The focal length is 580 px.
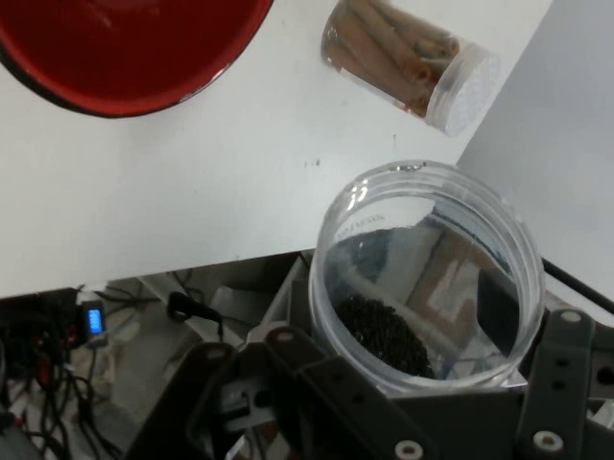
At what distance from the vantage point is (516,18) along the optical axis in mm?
732

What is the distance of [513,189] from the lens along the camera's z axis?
1175mm

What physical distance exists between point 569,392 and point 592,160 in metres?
1.068

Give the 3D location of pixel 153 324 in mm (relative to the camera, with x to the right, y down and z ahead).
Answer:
(-380, 235, 1440)

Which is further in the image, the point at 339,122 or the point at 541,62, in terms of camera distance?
the point at 541,62

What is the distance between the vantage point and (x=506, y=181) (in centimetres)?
118.0

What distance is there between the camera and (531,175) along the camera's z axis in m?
1.145

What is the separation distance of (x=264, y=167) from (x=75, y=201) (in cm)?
17.2

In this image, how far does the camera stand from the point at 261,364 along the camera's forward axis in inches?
5.49

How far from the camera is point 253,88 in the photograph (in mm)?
414

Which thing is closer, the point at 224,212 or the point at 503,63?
the point at 224,212

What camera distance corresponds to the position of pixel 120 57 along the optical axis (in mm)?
271

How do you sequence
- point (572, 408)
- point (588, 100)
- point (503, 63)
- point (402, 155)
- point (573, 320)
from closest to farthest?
point (572, 408) → point (573, 320) → point (402, 155) → point (503, 63) → point (588, 100)

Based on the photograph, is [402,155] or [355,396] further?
[402,155]

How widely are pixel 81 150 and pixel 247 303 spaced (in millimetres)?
1438

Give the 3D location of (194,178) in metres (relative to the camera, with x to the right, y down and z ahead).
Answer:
(-0.082, -0.037, 0.418)

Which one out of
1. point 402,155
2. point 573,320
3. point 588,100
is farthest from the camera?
point 588,100

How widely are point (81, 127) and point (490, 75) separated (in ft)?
0.902

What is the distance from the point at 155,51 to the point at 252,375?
198 millimetres

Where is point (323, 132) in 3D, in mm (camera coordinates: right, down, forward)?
(14, -88, 523)

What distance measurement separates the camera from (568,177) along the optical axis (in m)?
1.098

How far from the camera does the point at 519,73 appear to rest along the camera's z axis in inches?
43.02

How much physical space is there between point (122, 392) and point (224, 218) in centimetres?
115.4
